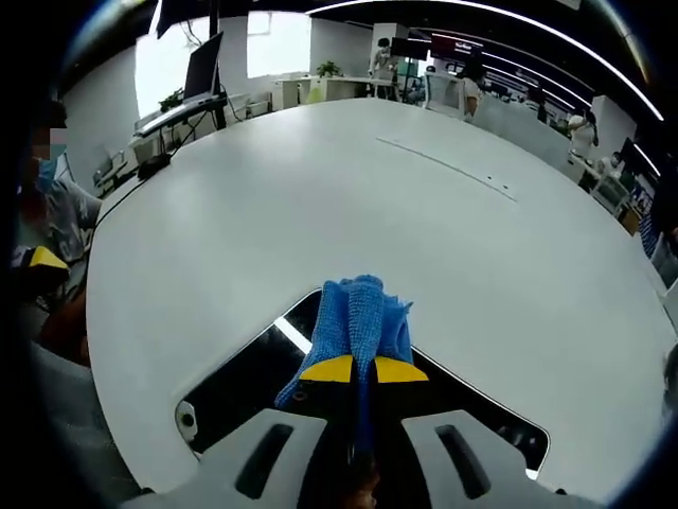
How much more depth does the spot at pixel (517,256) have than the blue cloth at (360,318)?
3.4 inches.

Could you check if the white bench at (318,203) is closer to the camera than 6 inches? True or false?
False.

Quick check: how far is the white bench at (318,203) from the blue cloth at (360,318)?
6.3 inches.

